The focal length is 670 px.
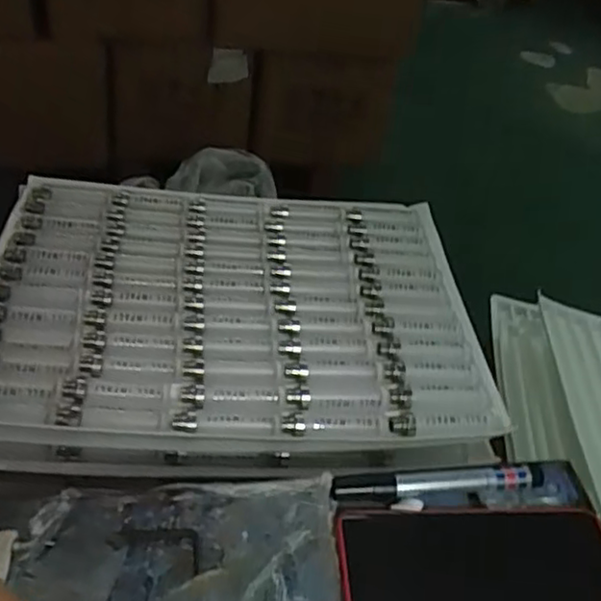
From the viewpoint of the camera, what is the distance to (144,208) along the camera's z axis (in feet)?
2.389

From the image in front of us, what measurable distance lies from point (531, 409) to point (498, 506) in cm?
66.4

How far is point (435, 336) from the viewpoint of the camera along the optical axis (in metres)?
0.626

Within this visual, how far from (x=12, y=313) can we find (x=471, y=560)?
432 mm

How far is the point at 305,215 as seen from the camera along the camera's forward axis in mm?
775

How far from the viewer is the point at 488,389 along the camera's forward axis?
58.9cm

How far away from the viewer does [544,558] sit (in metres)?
0.529

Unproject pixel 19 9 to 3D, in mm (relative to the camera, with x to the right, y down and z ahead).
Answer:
(-604, -627, 1401)

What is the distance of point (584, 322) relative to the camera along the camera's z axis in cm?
98.3

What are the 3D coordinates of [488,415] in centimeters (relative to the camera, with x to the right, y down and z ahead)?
(15.4, 9.5, 56.6)

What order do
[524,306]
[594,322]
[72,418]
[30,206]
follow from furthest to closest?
[524,306], [594,322], [30,206], [72,418]

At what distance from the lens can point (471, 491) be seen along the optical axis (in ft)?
1.449

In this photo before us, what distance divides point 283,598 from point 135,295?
327 millimetres

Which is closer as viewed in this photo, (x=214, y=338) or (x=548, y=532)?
(x=548, y=532)

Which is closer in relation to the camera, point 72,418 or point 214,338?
point 72,418

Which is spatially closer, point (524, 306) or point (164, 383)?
point (164, 383)

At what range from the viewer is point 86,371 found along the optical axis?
55.1 centimetres

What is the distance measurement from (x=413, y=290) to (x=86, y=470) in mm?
354

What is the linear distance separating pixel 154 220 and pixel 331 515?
41.0cm

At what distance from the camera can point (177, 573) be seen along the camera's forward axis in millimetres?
389

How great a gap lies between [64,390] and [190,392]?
3.94 inches

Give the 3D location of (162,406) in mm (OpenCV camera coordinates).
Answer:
(-111, 85, 539)

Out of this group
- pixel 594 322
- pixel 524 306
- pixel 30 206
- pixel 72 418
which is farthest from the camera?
pixel 524 306
